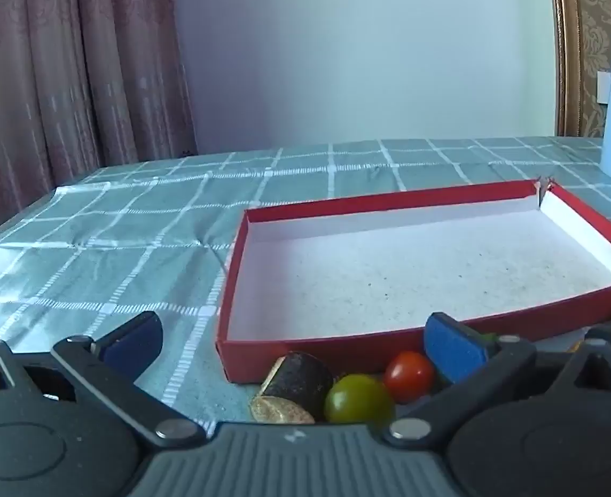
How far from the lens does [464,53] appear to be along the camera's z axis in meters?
1.00

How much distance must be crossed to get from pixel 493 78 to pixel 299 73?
23.81 inches

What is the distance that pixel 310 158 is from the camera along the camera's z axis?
0.63 metres

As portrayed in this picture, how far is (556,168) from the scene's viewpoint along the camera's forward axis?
0.51 meters

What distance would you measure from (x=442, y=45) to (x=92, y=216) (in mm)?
1030

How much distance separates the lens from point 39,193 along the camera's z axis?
826 millimetres

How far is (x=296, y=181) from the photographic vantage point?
538 millimetres

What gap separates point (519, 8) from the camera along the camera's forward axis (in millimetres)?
870

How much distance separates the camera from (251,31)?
1149mm

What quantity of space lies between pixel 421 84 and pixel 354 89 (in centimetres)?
21.1

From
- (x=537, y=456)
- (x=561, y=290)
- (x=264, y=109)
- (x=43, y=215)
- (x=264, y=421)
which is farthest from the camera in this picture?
(x=264, y=109)

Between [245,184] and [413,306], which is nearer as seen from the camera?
[413,306]

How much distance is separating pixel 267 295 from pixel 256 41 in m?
1.12

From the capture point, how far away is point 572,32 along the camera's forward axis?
2.494 feet

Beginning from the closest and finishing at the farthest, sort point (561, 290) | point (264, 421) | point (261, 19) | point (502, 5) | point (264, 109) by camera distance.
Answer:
point (264, 421) < point (561, 290) < point (502, 5) < point (261, 19) < point (264, 109)

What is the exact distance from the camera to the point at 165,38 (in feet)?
3.91

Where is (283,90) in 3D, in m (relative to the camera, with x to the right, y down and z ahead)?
(-0.069, -0.511, 1.220)

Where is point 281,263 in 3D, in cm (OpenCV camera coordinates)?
(-2.0, 1.3, 34.0)

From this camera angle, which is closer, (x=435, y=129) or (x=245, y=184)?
(x=245, y=184)

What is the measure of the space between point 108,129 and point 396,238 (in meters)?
0.95

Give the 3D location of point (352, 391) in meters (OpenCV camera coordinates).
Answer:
(0.022, 0.067, 0.177)

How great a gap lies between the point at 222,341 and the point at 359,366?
0.250 feet

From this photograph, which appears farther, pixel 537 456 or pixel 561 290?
pixel 561 290
